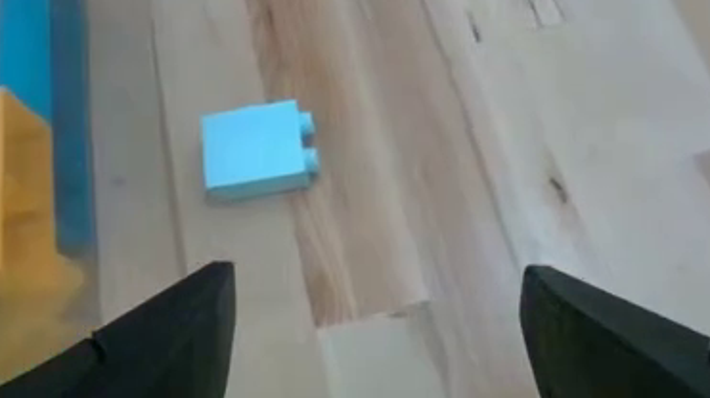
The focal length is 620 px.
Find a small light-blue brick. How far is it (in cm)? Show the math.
Position in the image: (259, 161)
Endpoints: (203, 159), (303, 143)
Size in pixels = √((303 - 203)² + (159 - 143)²) = 101 px
True size ≈ 4.0 cm
Depth = focal length · true size / size in pixels = 620 · 4.0 / 101 = 24.6 cm
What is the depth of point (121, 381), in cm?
6.4
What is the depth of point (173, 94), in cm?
27.4
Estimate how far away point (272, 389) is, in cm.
22.5
